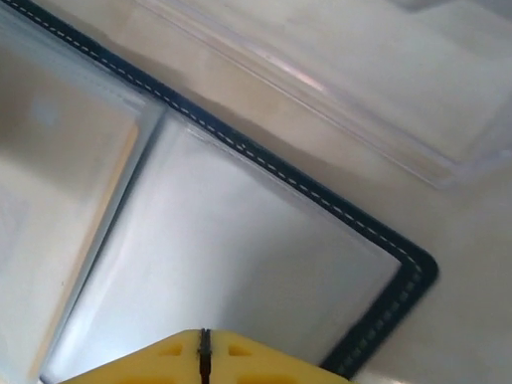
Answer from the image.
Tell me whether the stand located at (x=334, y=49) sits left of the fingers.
no
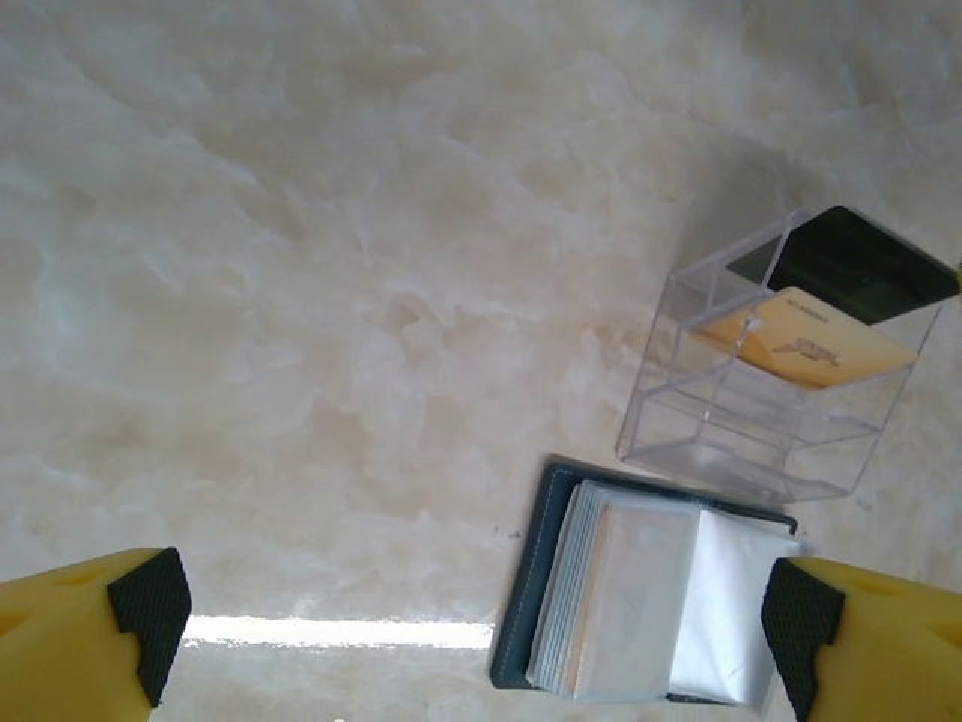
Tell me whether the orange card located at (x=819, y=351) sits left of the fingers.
no
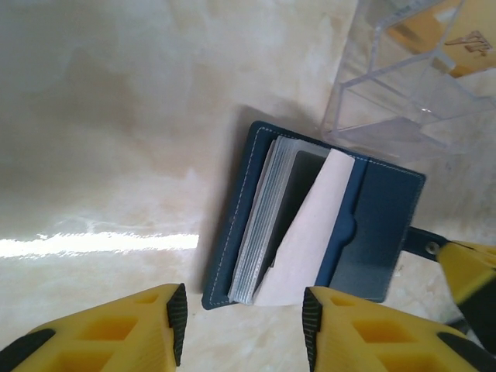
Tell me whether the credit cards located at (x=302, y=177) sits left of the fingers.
no
